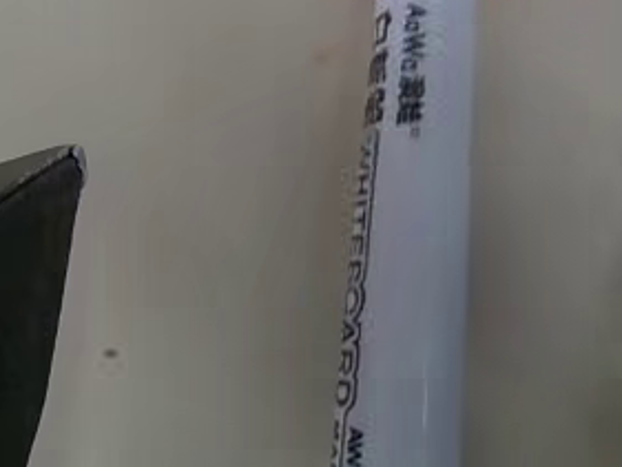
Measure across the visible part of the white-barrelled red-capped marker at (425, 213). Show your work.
Actual size ~ 1.4 cm
Opposite edges: (352, 206), (467, 217)
Size in the image = sqrt((467 - 352)**2 + (217 - 206)**2) = 116 px
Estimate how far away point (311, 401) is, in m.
0.10
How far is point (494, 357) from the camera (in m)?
0.11
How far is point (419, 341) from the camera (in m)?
0.10
